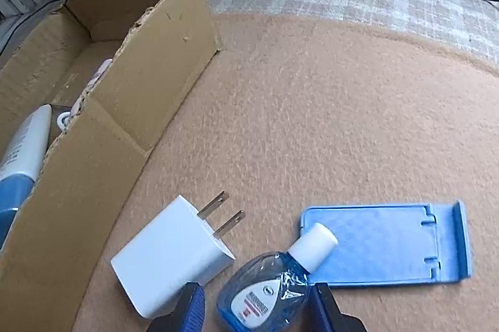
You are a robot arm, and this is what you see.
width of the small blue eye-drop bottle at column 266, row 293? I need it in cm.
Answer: It's about 2.6 centimeters across.
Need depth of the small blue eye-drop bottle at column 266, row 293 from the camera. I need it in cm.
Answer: The camera is 11.3 centimeters from the small blue eye-drop bottle at column 266, row 293.
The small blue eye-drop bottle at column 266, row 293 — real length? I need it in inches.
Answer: Roughly 2.2 inches.
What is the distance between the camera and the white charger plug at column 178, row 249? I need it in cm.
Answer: It's about 12.3 centimeters away.
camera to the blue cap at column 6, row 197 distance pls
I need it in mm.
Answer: Its depth is about 121 millimeters.
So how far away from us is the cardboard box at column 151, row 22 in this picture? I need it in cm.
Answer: It's 12.1 centimeters away.
